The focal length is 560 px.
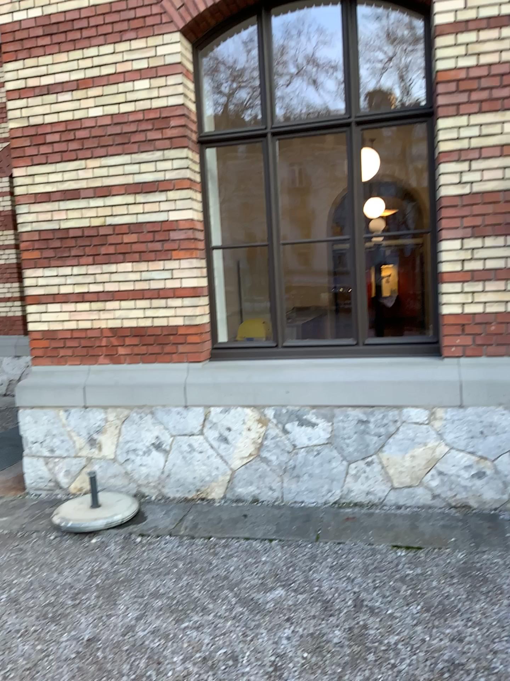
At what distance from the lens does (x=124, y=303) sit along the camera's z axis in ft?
14.1

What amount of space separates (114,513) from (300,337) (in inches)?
71.8

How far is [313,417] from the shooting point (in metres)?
3.91

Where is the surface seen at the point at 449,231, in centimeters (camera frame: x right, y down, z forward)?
(129, -67, 371)

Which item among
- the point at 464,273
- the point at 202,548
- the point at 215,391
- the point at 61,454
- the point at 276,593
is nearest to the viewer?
the point at 276,593

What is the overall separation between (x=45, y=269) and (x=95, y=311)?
1.74 ft

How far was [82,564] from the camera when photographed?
3.35 m

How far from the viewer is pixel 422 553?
3.20m

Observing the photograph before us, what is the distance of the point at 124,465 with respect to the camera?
4309 millimetres

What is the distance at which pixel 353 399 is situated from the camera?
12.6 ft

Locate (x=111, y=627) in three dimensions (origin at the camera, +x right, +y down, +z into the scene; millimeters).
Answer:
(-684, 1416, 2705)

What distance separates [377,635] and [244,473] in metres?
1.72

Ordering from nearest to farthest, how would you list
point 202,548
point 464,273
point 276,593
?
point 276,593 < point 202,548 < point 464,273

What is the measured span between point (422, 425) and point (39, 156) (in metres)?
3.44

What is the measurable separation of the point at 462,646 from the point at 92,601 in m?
1.81

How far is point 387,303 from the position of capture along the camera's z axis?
4.09 m

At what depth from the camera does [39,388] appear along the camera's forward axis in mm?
4402

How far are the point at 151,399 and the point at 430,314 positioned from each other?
6.89 ft

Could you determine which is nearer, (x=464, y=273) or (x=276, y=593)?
(x=276, y=593)

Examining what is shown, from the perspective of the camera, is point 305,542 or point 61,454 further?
point 61,454

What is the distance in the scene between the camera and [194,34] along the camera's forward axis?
402 cm

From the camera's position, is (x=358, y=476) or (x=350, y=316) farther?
(x=350, y=316)

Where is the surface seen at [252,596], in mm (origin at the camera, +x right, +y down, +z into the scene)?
(-8, 1354, 2902)
